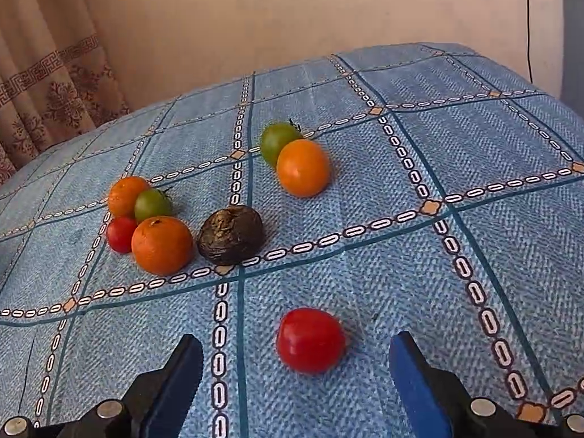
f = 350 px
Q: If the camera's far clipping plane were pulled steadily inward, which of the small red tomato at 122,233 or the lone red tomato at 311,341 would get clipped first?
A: The small red tomato
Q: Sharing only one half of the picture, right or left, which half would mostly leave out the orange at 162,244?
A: Right
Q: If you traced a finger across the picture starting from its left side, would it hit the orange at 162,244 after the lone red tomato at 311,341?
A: No
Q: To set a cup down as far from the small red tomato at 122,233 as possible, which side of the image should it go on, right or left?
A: Right
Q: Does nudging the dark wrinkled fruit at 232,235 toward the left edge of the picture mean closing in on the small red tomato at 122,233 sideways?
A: Yes
